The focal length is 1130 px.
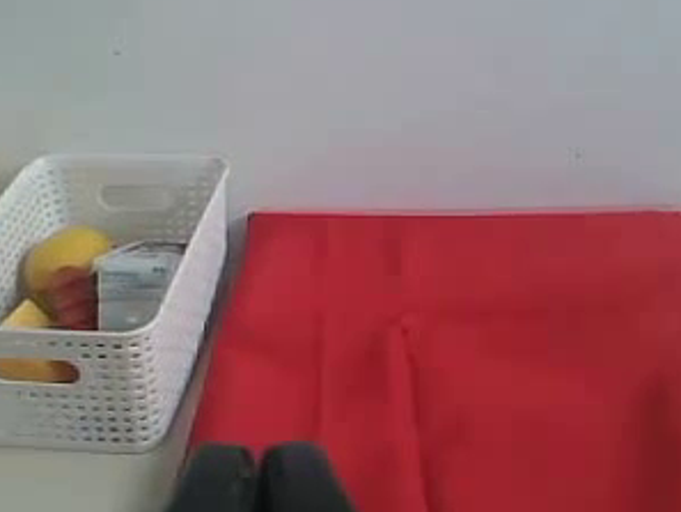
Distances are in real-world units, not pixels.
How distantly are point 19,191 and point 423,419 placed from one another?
12.37 inches

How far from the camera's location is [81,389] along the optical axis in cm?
62.2

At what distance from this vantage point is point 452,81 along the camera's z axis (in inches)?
29.01

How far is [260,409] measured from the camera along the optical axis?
647 mm

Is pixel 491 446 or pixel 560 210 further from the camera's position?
pixel 560 210

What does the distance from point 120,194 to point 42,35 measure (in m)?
0.126

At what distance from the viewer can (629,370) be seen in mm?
669

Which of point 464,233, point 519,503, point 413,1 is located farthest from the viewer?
point 464,233

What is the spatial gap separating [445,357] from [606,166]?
0.181 meters

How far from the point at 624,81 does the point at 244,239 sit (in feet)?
0.922

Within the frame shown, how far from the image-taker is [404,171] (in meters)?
0.777

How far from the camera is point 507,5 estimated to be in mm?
706

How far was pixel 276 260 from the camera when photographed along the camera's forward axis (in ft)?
2.515

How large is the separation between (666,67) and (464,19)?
12.8cm

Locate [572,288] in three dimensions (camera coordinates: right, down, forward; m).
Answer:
(0.145, 0.020, 0.730)

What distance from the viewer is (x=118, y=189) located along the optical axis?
797mm

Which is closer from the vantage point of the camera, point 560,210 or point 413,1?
point 413,1

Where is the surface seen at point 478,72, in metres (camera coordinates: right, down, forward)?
(0.088, -0.118, 0.732)

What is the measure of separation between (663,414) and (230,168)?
0.328 metres

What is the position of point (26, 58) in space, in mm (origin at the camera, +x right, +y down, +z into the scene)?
(-214, -134, 753)

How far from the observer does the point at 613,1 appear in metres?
0.700

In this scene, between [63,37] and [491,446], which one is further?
[63,37]

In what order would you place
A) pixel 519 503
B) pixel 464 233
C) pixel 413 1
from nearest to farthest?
pixel 519 503 → pixel 413 1 → pixel 464 233
